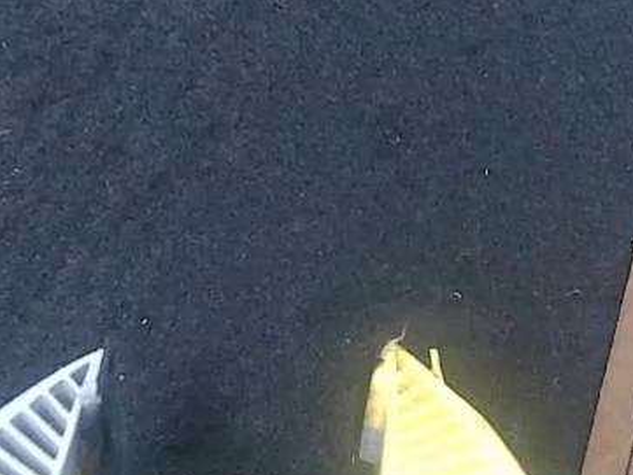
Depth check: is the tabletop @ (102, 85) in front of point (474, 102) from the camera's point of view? yes
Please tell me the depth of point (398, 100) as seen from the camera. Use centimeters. Roughly 20.9 centimeters from the viewpoint.
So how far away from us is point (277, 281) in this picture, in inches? Its depth is about 7.0 inches.
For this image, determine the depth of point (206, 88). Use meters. Depth: 0.193 meters.
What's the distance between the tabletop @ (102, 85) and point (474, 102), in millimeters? Somewhere around 96 millimeters.
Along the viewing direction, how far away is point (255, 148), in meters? It's 0.191 meters away.
